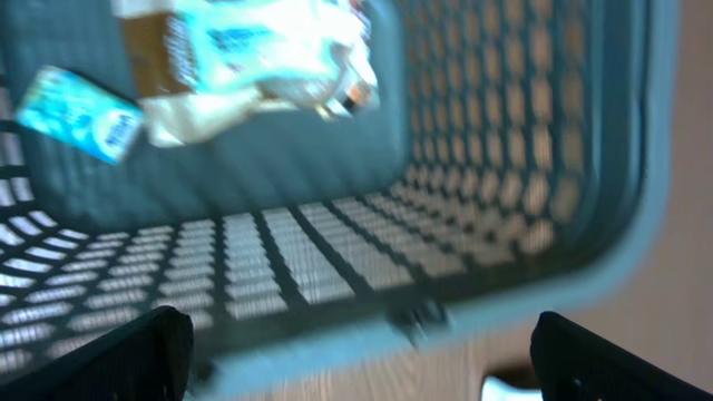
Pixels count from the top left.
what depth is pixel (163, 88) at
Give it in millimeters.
314 millimeters.

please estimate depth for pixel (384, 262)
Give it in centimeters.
22.9 centimeters.

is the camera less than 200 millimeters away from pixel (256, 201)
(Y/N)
N.

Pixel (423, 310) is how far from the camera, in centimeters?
17.1 centimeters.

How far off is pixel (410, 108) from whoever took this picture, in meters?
0.404 meters.

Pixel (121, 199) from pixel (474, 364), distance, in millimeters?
509 millimeters.

